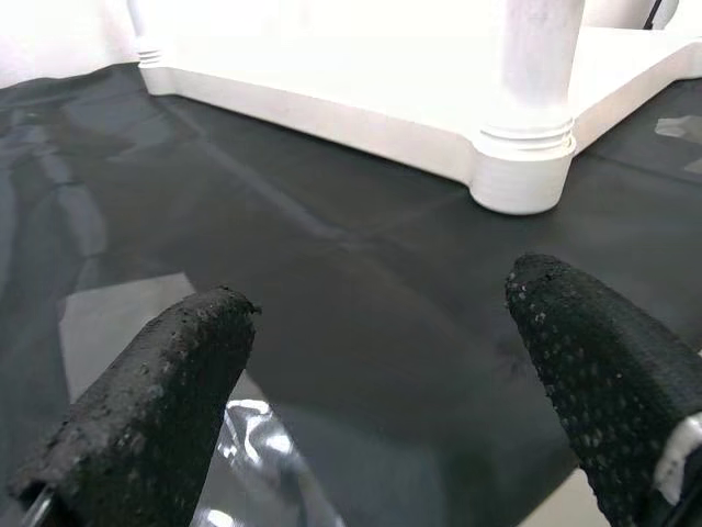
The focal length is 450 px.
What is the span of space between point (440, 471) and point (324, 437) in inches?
1.37

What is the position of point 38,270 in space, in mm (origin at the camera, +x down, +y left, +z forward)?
(4, 157, 220)

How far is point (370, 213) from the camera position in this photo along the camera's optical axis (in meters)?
0.248

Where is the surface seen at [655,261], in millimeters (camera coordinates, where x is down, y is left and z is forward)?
(0, -131, 192)

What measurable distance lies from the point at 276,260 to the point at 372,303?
5.8 centimetres

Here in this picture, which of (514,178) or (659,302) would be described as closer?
(659,302)

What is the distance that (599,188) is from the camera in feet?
0.827

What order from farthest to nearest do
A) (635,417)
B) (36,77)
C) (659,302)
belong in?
1. (36,77)
2. (659,302)
3. (635,417)

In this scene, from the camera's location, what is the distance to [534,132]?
22.2 cm

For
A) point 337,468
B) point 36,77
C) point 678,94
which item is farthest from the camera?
point 36,77

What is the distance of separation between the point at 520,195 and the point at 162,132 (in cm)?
32.6

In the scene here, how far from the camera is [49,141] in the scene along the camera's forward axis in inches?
15.78

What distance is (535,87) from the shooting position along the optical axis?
21.4cm

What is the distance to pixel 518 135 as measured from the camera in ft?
0.735

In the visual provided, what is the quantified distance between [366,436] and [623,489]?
7.8 cm

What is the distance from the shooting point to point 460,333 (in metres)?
0.165

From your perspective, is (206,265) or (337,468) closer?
(337,468)

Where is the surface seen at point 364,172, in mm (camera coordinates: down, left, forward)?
(-60, -7, 296)

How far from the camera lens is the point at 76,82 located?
59.8 cm

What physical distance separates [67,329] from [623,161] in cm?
31.9

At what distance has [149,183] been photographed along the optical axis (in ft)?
1.007

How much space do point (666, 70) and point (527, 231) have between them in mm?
276
